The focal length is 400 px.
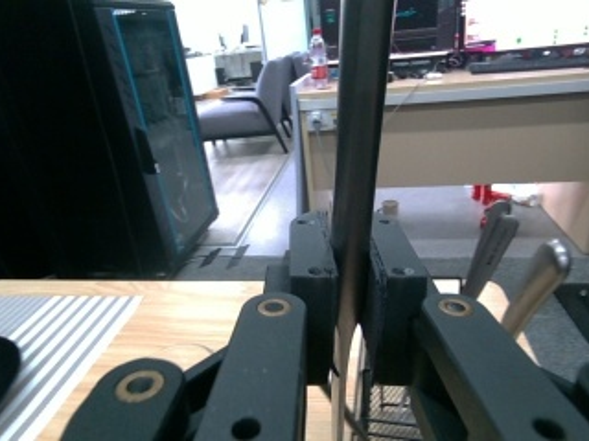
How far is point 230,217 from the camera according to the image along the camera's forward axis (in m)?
2.375

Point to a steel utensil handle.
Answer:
[359, 118]

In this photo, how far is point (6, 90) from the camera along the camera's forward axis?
1346 millimetres

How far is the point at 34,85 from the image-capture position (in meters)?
1.329

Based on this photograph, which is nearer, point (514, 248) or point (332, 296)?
point (332, 296)

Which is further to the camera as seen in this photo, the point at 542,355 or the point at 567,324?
the point at 567,324

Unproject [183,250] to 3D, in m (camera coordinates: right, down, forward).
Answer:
(-0.518, 0.142, 1.888)

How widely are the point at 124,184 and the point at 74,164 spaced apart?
0.177 meters

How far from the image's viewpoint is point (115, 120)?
1402mm

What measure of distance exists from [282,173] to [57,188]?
169.8 cm

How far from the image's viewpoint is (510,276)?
1.565 meters

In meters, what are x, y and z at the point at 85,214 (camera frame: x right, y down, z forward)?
(-0.790, -0.025, 1.536)

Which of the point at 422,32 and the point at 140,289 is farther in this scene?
the point at 422,32

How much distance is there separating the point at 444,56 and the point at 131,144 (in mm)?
1392

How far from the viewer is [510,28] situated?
1660 mm

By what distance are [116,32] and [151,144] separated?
1.400ft

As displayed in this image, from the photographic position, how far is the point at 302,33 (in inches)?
181.29

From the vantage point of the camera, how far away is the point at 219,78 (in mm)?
4888
